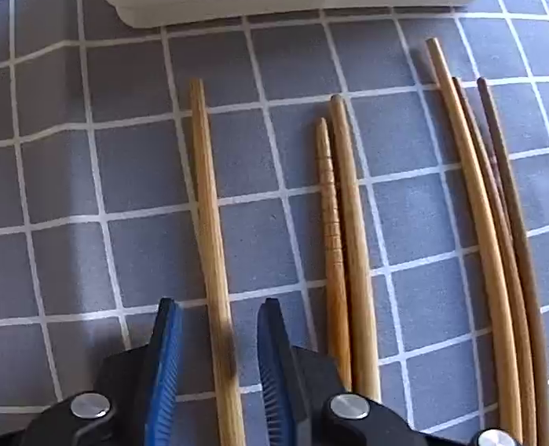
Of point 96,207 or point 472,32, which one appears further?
point 472,32

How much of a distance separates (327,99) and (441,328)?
0.265 feet

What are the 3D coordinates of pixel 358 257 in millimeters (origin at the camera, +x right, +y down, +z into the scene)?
(25, 10, 140)

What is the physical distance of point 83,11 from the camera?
0.137m

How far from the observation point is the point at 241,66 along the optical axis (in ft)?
0.472

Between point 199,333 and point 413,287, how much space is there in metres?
0.066

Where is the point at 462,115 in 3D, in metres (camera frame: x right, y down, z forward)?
(0.063, -0.035, 0.150)

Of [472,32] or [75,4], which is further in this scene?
[472,32]

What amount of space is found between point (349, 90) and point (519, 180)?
0.227 feet

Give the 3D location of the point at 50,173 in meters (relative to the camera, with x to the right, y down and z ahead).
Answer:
(-0.066, -0.014, 0.132)

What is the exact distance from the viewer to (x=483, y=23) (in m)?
0.160

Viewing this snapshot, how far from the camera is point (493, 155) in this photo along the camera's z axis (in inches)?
6.05

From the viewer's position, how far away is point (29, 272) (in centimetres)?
12.8

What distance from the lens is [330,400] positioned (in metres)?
0.084

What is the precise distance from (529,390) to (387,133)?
0.334 feet

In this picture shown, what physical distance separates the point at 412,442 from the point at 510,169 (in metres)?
0.112

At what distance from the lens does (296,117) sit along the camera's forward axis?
0.145 metres

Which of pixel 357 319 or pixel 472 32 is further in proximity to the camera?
pixel 472 32

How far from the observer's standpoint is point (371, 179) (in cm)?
14.6

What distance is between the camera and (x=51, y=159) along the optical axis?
0.433ft

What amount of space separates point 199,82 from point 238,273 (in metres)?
0.058
